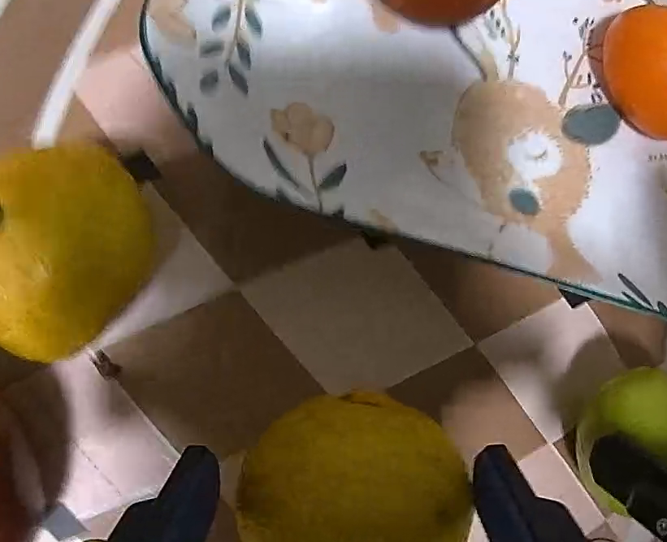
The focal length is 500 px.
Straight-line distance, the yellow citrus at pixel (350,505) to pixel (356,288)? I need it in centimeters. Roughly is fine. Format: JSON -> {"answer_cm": 8}
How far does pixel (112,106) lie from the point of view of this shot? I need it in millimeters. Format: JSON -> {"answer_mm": 156}
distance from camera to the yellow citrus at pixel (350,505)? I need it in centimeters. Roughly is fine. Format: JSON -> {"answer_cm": 10}
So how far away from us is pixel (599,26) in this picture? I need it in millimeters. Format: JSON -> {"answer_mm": 193}
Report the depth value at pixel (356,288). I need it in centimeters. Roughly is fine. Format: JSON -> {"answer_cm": 16}
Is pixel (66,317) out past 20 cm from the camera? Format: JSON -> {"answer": false}
